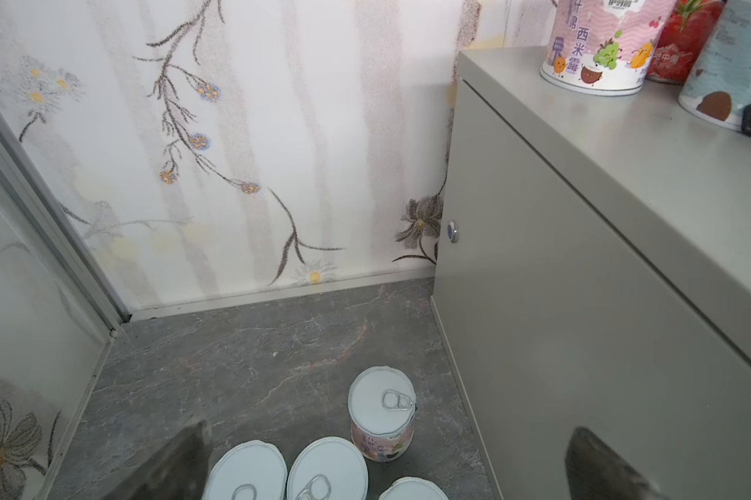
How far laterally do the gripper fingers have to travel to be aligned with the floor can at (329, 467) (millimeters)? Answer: left by 52 mm
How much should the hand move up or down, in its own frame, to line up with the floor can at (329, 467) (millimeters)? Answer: down by 253 mm
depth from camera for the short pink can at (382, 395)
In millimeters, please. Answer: 396 mm
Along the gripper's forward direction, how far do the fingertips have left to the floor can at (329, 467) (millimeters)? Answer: 153 mm
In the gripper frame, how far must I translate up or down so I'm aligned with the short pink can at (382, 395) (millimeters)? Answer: down by 238 mm
